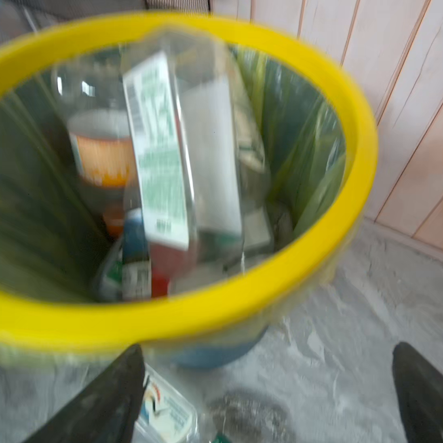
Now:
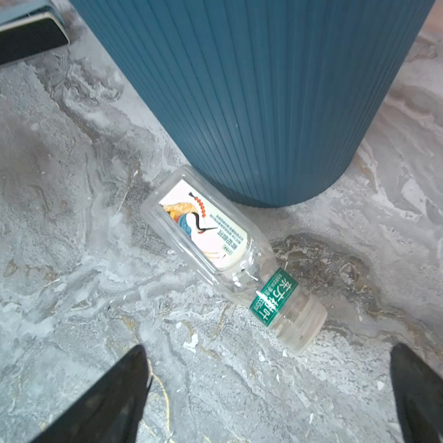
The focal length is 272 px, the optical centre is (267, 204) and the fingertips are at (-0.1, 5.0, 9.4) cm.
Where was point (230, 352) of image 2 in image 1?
out of view
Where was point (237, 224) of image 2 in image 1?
[185, 403]
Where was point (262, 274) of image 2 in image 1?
out of view
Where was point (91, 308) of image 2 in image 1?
out of view
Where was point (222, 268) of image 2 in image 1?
out of view
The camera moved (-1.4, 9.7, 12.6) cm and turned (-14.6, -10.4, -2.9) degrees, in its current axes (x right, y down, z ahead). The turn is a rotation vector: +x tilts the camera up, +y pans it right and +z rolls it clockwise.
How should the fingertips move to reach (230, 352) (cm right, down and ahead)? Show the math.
In image 1: out of view, so can't triangulate
Depth by eye ≈ 22.7 cm
Right of the camera ≈ -3.1 cm
Down from the camera ≈ 11.6 cm
From the fingertips = (right, down, depth) - fingertips = (-3.1, 11.6, 22.7) - (-0.1, 5.0, 9.4) = (-3.0, 6.6, 13.3) cm
Would closing now pinch that exact spot? no
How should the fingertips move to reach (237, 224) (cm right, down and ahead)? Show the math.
In image 1: (185, 403)
Lens distortion: small, but non-square pixels can throw off triangulation
Depth by eye ≈ 20.6 cm
Right of the camera = (x - centre x) · depth / focal length = (237 - 267) · 20.6 / 272 = -2.3 cm
Down from the camera = (y - centre y) · depth / focal length = (224 - 204) · 20.6 / 272 = 1.5 cm
From the fingertips = (right, down, depth) - fingertips = (-2.3, 1.5, 20.6) - (-0.1, 5.0, 9.4) = (-2.2, -3.5, 11.2) cm
Would closing now pinch that exact spot? no
